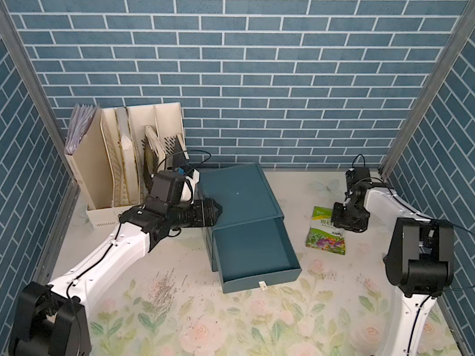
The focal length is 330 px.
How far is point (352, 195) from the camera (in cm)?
81.6
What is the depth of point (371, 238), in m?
1.046
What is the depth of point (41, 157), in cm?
105.0
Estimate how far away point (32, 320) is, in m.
0.440
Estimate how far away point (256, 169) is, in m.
0.936
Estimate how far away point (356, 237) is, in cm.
104.1
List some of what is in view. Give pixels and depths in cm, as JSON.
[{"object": "purple folder stack", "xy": [83, 115], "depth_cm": 95.8}, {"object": "white file organizer", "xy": [109, 161], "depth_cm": 104.1}, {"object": "dark striped notebook", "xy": [172, 144], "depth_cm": 117.5}]
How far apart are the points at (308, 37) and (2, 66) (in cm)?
82.8
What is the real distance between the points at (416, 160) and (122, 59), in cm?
99.7
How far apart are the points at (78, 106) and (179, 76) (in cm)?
31.8
